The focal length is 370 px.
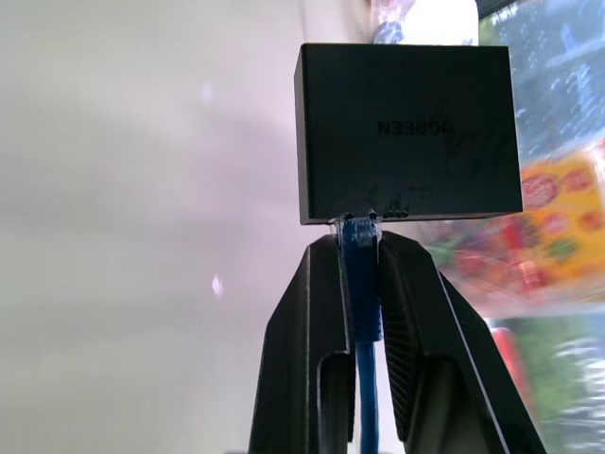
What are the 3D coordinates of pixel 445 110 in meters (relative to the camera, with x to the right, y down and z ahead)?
(0.037, -0.030, 0.094)

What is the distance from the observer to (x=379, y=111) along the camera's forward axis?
9.4 cm

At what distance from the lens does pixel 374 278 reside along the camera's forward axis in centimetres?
8.9

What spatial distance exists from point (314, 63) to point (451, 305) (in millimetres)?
66

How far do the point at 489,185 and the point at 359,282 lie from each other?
1.62 inches

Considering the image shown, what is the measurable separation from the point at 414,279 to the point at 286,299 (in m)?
0.025

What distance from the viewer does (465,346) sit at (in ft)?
0.197

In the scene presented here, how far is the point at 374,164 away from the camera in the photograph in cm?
9.3

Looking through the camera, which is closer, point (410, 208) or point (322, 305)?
point (322, 305)

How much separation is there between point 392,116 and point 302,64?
27 millimetres

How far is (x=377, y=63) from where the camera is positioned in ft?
0.317

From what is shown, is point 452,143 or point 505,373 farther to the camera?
point 452,143

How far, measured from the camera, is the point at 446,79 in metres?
0.096

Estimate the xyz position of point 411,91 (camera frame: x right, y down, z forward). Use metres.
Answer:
(0.029, -0.035, 0.096)

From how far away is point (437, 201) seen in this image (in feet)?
0.306

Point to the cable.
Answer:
(360,283)

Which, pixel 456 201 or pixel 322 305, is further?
pixel 456 201

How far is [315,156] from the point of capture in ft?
0.301
